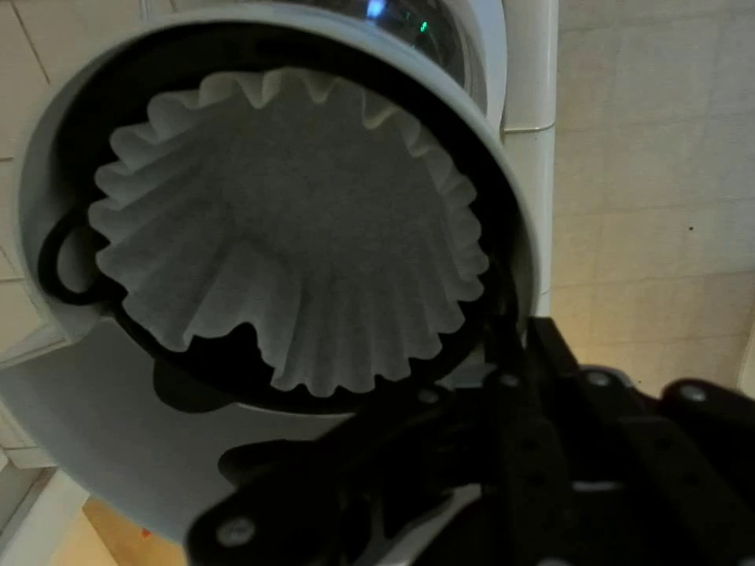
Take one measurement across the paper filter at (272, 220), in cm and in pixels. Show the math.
Real size ≈ 11.4 cm
Edges: (114, 162), (478, 296)
Size in pixels = sqrt((478 - 114)^2 + (296 - 162)^2) = 388 px
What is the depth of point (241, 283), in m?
0.210
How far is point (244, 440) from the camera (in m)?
0.224
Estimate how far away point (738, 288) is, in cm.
160.9
